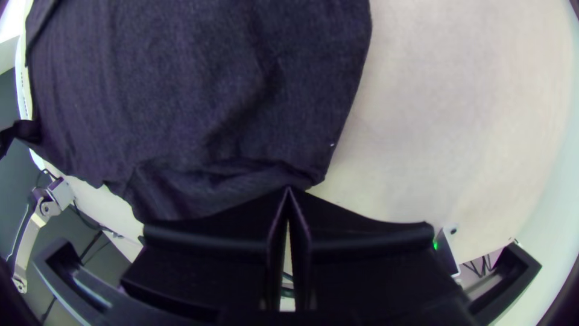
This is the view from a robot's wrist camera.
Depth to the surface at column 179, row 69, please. about 4.4 in
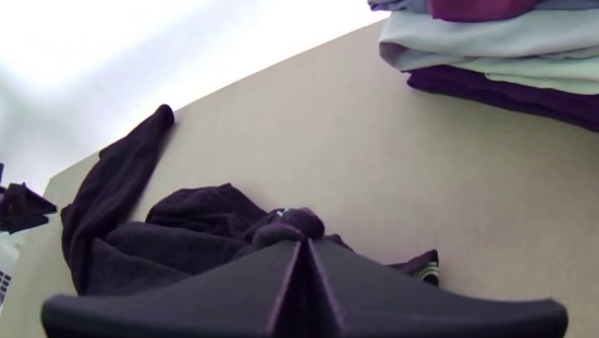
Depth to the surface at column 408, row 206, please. about 11.0 in
